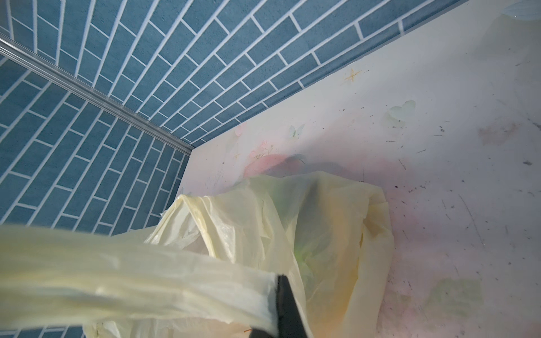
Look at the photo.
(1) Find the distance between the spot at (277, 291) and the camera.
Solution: 8.0 cm, roughly.
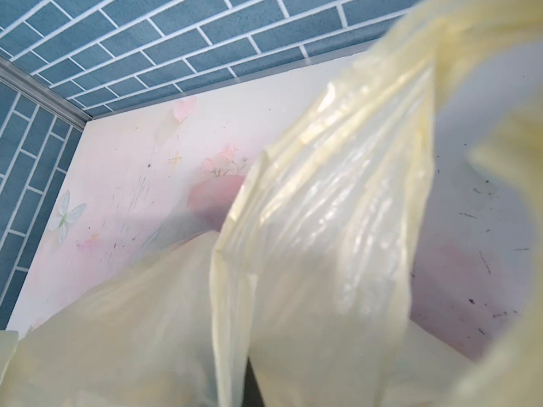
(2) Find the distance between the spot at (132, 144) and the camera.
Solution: 56.0 cm, roughly.
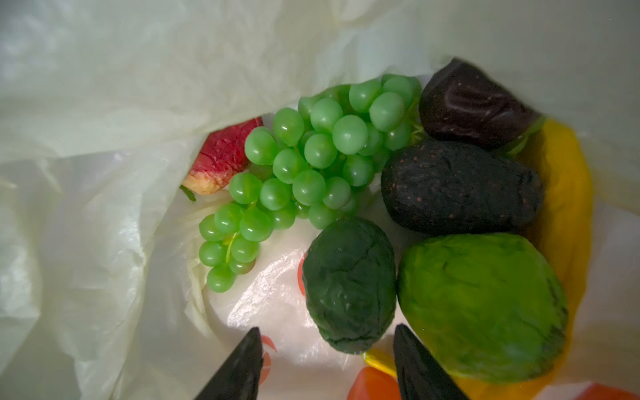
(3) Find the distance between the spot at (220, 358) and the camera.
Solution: 15.9 cm, roughly.
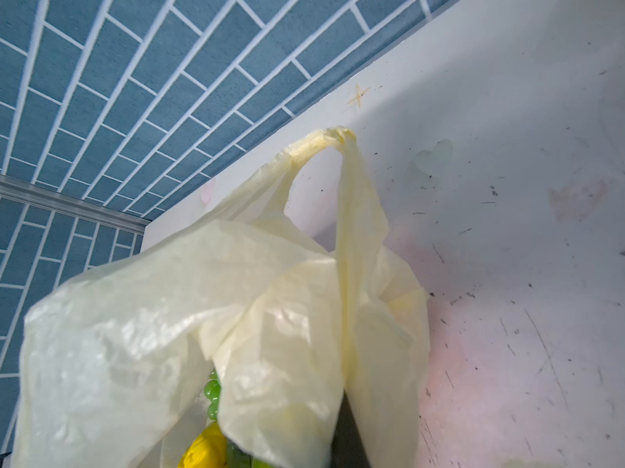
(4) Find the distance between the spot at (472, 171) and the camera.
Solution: 20.8 cm, roughly.
